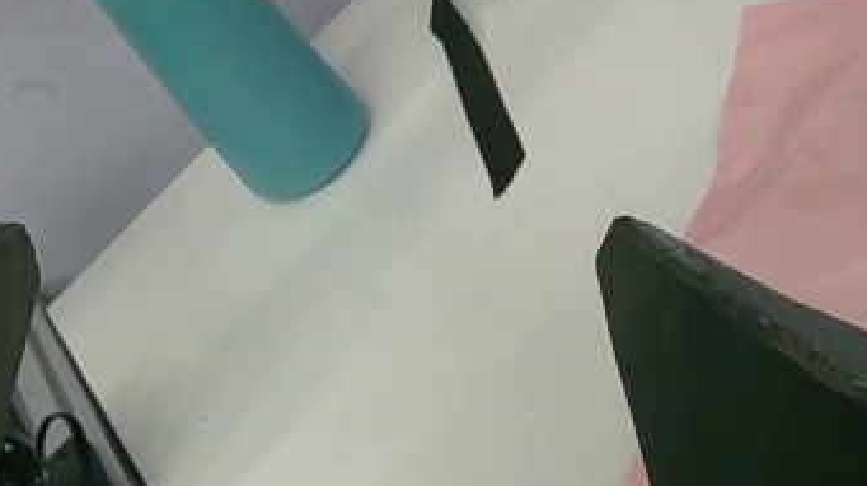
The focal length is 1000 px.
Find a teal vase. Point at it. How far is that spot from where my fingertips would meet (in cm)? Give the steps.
Where the fingertips would meet: at (313, 247), depth ≈ 14.9 cm
Teal vase: at (250, 82), depth ≈ 61.6 cm
Forward = object depth - fingertip depth = 61.6 - 14.9 = 46.7 cm
Right of the fingertips ≈ -4.3 cm
Down from the fingertips ≈ -4.9 cm
Distance = √(forward² + right² + down²) = √(46.7² + (-4.3)² + (-4.9)²) = 47.2 cm
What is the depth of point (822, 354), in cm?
9.1
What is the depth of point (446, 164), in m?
0.612
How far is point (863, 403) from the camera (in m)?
0.080
